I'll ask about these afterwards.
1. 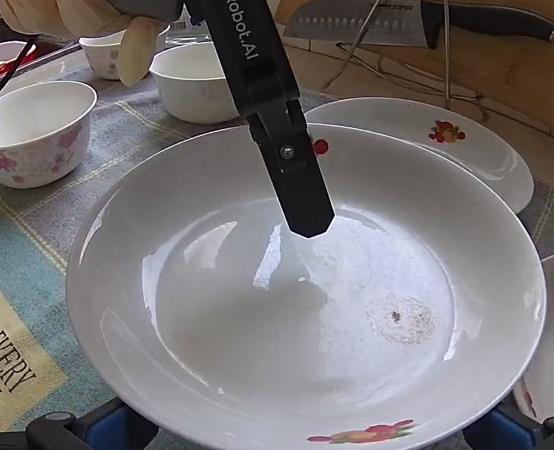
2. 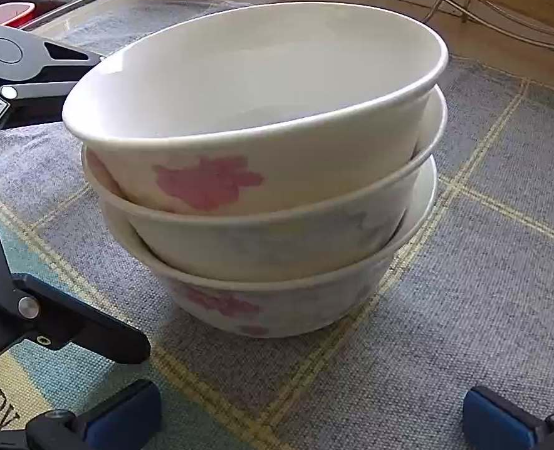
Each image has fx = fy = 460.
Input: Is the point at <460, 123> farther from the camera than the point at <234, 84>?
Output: Yes.
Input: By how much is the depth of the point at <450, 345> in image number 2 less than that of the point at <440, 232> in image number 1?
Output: 1.1 inches.
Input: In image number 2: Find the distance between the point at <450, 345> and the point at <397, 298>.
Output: 1.1 inches.
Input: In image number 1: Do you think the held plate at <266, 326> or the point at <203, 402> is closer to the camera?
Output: The point at <203, 402>.
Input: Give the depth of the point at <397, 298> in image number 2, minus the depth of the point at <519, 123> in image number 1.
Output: -11.4 inches.
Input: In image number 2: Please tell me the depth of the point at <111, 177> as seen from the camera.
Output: 4.6 inches.
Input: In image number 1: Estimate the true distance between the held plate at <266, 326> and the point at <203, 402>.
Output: 1.5 inches.
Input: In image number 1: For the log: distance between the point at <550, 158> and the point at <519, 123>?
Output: 3.0 inches.
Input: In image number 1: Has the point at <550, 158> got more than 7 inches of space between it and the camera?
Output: Yes.
